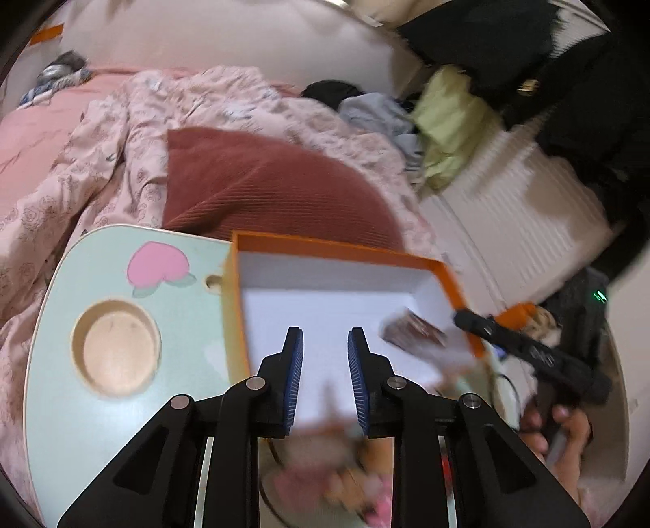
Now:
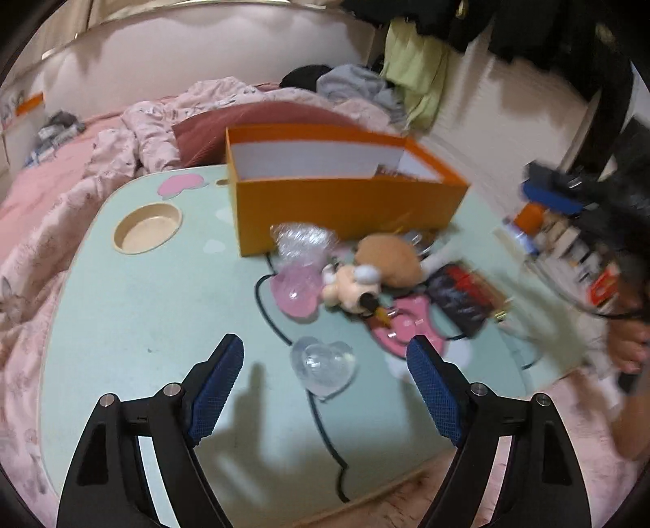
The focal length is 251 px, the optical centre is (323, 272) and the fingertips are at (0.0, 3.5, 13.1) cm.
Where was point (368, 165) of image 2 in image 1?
[386, 291]
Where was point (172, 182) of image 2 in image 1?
[147, 257]
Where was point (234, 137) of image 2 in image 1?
[243, 243]
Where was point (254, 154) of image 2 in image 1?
[262, 268]
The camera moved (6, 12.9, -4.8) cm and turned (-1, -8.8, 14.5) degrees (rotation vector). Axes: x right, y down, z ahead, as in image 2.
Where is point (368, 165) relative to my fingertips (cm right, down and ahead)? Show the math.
In image 1: (386, 291)
Lens distortion: too large to triangulate
Depth: about 31.2 cm
Right of the camera: about 6.0 cm
Down from the camera: about -14.5 cm
Offset = (right, down, depth) - fingertips = (6.0, -14.5, 31.2) - (0.0, 3.5, 13.1) = (6.0, -18.0, 18.1) cm
Is that point where the fingertips would close? no
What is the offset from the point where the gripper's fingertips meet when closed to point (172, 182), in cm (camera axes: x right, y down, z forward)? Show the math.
In image 1: (147, 257)
Lens distortion: too large to triangulate
Depth: about 25.1 cm
Right of the camera: about -18.5 cm
Down from the camera: about -11.0 cm
Offset = (right, down, depth) - fingertips = (-18.5, -11.0, 25.1) - (0.0, 3.5, 13.1) = (-18.5, -14.5, 12.0) cm
Is that point where the fingertips would close? no
